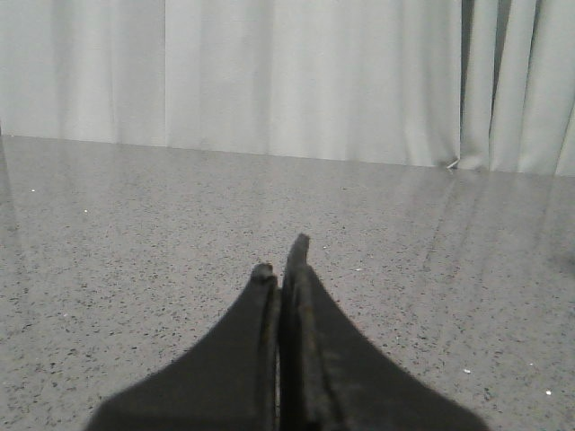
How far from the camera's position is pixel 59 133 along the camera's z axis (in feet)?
2.524

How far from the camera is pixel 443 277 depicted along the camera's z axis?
0.379 meters

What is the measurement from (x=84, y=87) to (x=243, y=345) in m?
0.777

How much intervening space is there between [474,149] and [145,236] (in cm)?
60.5

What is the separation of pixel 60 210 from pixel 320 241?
271mm

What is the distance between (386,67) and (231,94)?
26.4 cm

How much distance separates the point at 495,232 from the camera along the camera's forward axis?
495 millimetres

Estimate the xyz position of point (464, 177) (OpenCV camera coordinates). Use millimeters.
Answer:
(292, -30, 733)

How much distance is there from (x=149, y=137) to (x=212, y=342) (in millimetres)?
745

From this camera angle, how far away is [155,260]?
36.9 centimetres

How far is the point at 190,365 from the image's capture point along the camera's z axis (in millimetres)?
66

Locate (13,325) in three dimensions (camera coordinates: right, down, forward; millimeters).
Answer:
(-169, 80, 273)

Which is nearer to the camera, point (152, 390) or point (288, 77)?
point (152, 390)

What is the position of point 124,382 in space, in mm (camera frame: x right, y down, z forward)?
(-86, 98, 234)

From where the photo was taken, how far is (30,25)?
27.98 inches

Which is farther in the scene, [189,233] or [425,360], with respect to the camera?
[189,233]

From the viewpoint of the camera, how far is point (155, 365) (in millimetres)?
248

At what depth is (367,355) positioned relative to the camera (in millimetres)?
73

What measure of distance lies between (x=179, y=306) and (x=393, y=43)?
58.3 cm

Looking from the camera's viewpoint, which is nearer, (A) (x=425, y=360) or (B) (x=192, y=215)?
(A) (x=425, y=360)

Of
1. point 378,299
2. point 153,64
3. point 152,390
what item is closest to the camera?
point 152,390

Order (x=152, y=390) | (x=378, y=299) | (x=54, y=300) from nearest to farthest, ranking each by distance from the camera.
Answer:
1. (x=152, y=390)
2. (x=54, y=300)
3. (x=378, y=299)

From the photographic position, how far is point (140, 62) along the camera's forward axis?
0.731 metres
